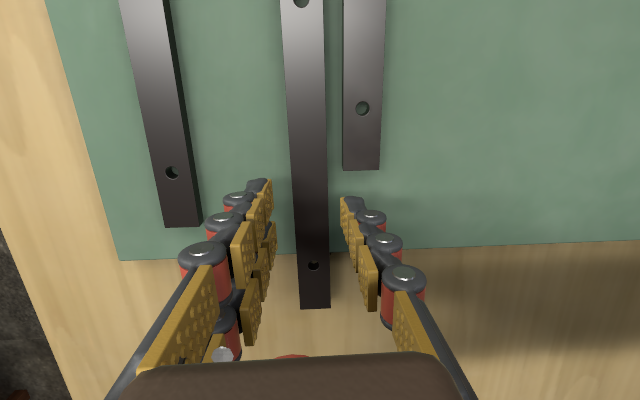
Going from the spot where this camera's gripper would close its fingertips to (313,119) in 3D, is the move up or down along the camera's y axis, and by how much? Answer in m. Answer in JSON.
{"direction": "up", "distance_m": 0.065}

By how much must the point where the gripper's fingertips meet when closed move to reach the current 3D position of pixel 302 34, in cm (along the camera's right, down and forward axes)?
(-0.4, -10.9, 1.4)

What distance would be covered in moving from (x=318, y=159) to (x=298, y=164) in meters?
0.013

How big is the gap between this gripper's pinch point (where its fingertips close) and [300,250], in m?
0.066

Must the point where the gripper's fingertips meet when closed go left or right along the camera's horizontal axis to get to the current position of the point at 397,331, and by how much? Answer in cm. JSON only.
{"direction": "right", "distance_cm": 3.1}

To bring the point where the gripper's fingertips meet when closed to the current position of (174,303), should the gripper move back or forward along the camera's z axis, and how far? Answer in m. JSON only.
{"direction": "back", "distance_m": 0.089}

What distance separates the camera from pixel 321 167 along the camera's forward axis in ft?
0.687

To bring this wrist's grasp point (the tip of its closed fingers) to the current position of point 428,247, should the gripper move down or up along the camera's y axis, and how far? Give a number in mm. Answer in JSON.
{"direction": "down", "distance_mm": 22}

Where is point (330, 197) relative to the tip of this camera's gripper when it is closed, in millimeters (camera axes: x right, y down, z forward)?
(14, -16, 59)

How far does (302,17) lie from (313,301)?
0.632 feet

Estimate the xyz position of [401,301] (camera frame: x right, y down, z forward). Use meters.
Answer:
(0.025, 0.031, 0.096)

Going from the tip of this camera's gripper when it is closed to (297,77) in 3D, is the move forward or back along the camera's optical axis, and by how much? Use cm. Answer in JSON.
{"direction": "forward", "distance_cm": 2.2}

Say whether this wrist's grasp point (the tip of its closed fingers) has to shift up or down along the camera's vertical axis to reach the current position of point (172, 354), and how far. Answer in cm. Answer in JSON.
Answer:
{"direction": "down", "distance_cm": 1.8}

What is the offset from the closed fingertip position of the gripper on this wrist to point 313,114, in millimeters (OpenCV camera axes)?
(2, -67, 29)

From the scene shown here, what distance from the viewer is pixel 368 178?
0.223 meters

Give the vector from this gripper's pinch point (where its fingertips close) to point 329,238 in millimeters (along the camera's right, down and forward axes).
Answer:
(14, 14, 71)

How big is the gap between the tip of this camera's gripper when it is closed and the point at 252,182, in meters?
0.038

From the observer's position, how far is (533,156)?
0.726ft

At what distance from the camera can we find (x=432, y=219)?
236 millimetres
